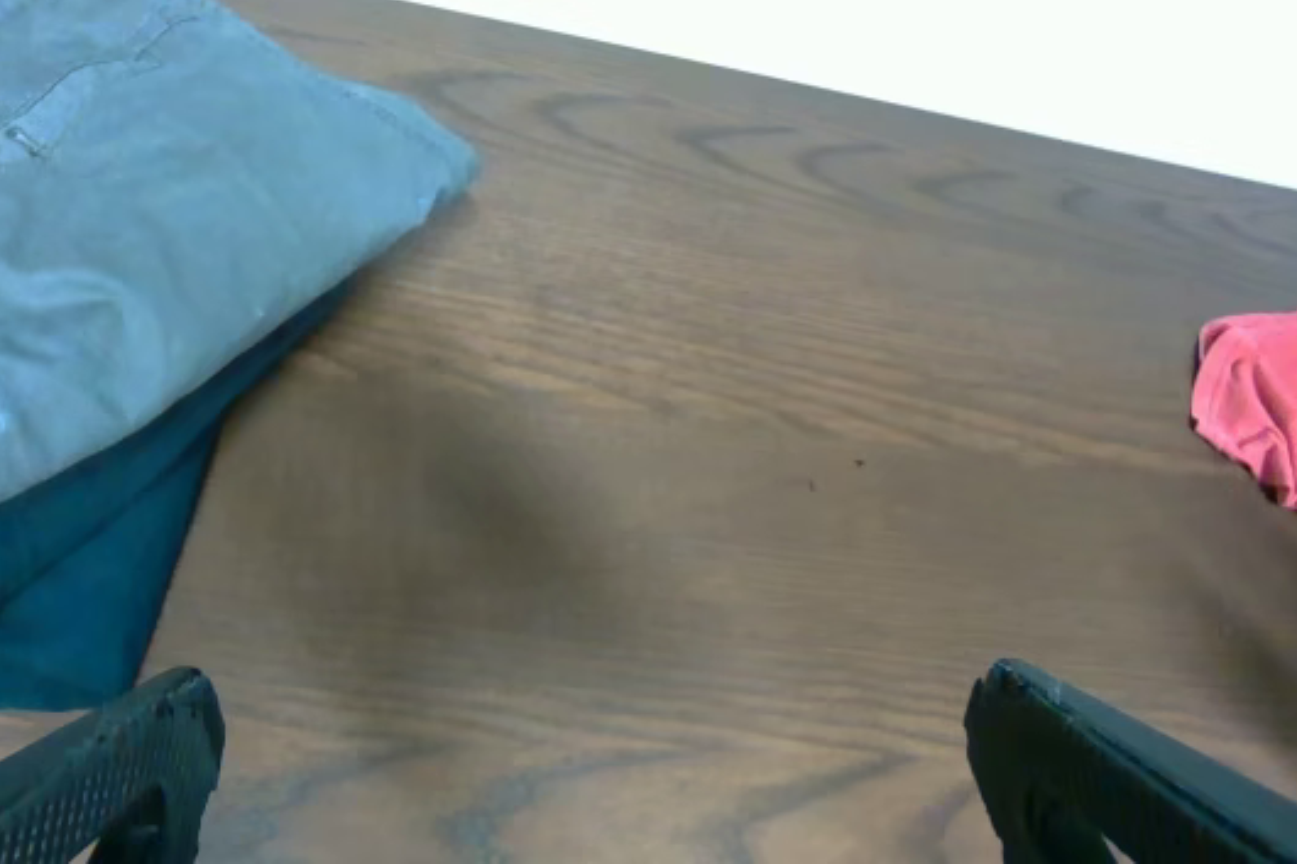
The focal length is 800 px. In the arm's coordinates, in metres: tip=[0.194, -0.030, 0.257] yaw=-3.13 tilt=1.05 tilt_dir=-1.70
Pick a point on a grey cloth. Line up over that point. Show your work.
Grey cloth: at (106, 182)
Going straight down, the gripper lands at: (430, 862)
Error right in the picture ≈ -0.161 m
Error up in the picture ≈ 0.225 m
Picture right, in the arm's axes = (cos(yaw), sin(yaw)) = (cos(-3.13), sin(-3.13)) = (-1.000, -0.012)
Picture up, in the arm's axes = (-sin(yaw), cos(yaw)) = (0.012, -1.000)
Move = error right × picture right + error up × picture up = -0.161 × (-1.000, -0.012) + 0.225 × (0.012, -1.000) = (0.164, -0.223) m
Target = tip + move = (0.194, -0.030) + (0.164, -0.223) = (0.358, -0.253) m
Length of the move = √(0.164² + (-0.223)²) = 0.277 m
Lined up to begin with (within 0.02 m)? 0.277 ≥ 0.02, so no
